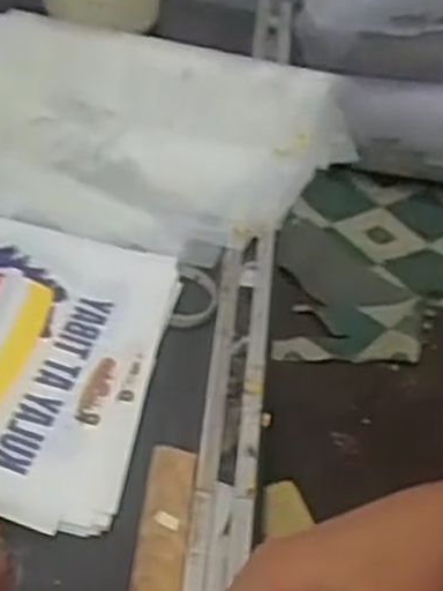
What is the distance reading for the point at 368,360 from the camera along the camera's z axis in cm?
205.5

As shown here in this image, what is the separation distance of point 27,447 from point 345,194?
6.081 feet

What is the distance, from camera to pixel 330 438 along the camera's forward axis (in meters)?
1.846

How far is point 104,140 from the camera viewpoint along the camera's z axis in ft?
3.703

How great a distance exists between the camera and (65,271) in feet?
2.980

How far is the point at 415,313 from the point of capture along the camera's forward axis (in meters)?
2.155

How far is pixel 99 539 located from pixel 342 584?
358mm

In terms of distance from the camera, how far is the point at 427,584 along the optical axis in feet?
1.279

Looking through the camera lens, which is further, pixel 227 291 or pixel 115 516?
pixel 227 291

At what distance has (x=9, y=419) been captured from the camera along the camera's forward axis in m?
0.762

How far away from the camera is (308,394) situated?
1.923 meters

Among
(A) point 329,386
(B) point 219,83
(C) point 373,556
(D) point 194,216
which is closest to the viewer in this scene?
(C) point 373,556

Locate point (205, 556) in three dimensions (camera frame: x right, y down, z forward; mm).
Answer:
(-12, 208, 698)

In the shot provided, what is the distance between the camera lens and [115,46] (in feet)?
3.731

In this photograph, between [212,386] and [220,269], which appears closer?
[212,386]

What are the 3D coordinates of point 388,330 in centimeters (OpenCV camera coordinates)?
(38.2, 8.5, 211.6)

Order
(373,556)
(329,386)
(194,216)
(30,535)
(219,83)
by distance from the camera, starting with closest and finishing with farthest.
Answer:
1. (373,556)
2. (30,535)
3. (194,216)
4. (219,83)
5. (329,386)

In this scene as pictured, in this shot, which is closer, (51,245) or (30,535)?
(30,535)

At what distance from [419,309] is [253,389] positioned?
55.03 inches

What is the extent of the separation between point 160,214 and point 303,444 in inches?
35.50

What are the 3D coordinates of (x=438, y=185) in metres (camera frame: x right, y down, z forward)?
(0.580, -0.287, 2.533)

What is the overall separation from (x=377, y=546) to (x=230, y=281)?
587mm

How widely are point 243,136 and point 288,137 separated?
0.176ft
